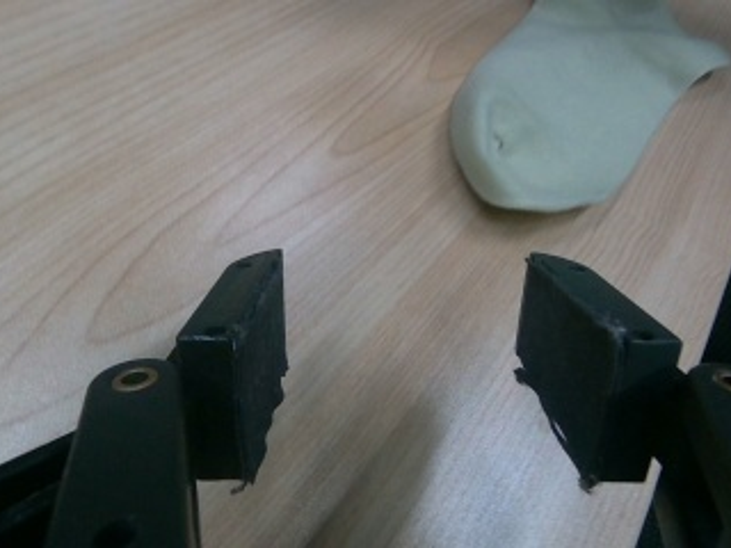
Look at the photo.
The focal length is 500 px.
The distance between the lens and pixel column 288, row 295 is 12.9 centimeters.
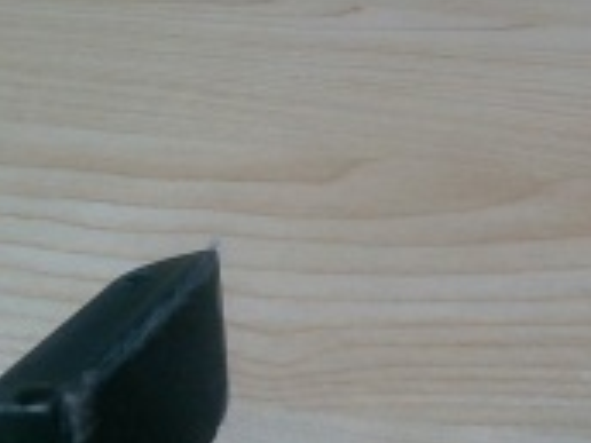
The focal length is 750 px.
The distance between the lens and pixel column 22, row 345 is 16.5 centimeters.
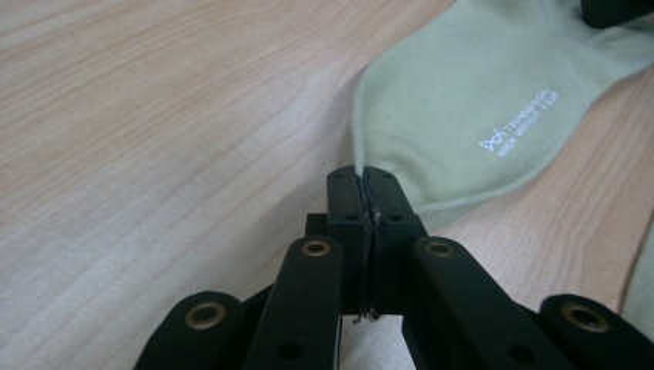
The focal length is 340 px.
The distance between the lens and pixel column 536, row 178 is 12.8 centimeters.
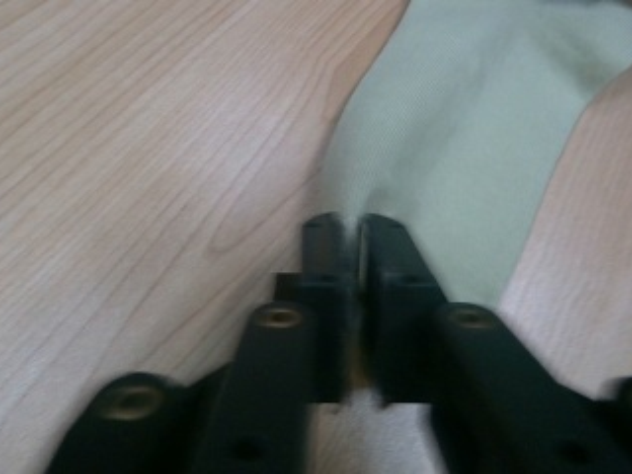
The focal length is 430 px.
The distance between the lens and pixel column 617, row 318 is 12.7 centimeters.
